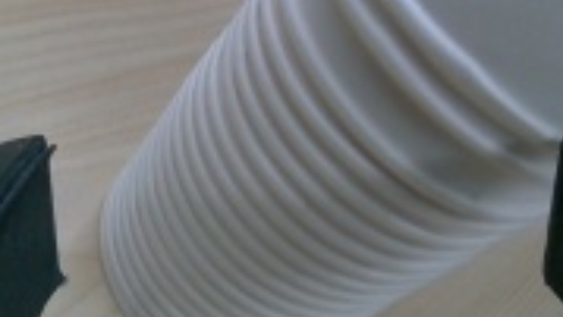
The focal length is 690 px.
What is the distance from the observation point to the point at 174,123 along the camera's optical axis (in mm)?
151

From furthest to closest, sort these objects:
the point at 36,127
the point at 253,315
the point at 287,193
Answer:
the point at 36,127, the point at 253,315, the point at 287,193

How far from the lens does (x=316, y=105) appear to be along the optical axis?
11.7cm

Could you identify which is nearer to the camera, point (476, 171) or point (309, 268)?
point (476, 171)

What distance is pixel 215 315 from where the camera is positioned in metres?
0.16

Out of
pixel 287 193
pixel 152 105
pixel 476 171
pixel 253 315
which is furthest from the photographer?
pixel 152 105

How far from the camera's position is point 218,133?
0.443 ft

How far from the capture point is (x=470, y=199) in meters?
0.10

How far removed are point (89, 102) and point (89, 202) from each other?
35 mm

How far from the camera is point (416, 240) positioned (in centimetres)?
12.7

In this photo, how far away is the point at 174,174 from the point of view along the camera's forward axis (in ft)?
0.48

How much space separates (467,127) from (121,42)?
14.9cm

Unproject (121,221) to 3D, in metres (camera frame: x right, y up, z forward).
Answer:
(-0.040, -0.016, 0.169)

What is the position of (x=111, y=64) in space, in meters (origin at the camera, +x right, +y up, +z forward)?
(-0.055, 0.031, 0.217)

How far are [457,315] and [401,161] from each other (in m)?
0.14

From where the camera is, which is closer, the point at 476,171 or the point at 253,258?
the point at 476,171

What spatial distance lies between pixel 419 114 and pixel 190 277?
0.234 feet

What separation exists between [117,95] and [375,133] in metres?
0.12

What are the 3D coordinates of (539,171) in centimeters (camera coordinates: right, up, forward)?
(3.6, -0.2, 9.7)

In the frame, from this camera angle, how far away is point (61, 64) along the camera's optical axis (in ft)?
0.68

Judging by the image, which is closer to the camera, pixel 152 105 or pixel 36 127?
pixel 36 127

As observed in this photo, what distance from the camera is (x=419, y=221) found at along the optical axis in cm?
12.3
